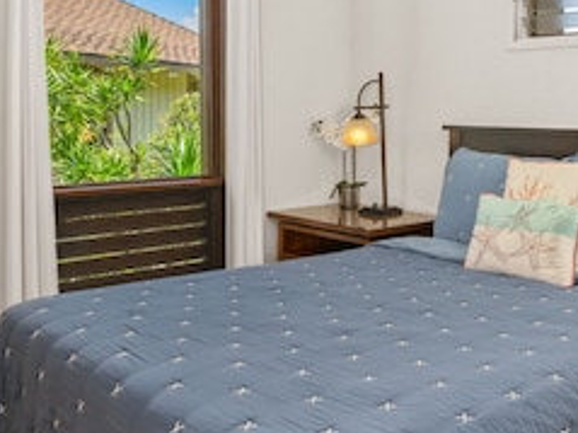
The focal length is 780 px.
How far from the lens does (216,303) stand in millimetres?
2400

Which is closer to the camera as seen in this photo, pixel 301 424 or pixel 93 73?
pixel 301 424

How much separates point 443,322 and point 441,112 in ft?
6.19

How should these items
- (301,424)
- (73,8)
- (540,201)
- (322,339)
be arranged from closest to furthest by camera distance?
(301,424), (322,339), (540,201), (73,8)

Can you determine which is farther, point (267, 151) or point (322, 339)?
point (267, 151)

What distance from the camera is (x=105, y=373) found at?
6.25ft

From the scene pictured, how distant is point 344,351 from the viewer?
6.30 ft

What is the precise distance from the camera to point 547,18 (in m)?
3.33

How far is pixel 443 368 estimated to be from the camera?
1750 mm

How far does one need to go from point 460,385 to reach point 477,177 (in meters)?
1.60

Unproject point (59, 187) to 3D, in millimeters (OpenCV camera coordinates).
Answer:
(-946, -138, 3512)

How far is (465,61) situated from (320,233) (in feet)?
3.54

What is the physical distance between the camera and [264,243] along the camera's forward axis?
3.95 metres

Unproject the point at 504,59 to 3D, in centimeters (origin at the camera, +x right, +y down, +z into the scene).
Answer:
(100, -73, 345)

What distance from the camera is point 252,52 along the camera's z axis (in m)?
3.72

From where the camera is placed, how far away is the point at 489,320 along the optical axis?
2121 millimetres

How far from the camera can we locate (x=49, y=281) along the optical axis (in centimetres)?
328

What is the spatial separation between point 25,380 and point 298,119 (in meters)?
2.19

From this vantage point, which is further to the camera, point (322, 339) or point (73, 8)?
point (73, 8)

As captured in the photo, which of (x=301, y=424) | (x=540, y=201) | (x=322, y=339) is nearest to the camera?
(x=301, y=424)

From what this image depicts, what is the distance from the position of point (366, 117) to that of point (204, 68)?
0.89 m

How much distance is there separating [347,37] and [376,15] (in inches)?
8.7

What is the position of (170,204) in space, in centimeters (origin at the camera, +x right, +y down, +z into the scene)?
(-53, -7, 380)
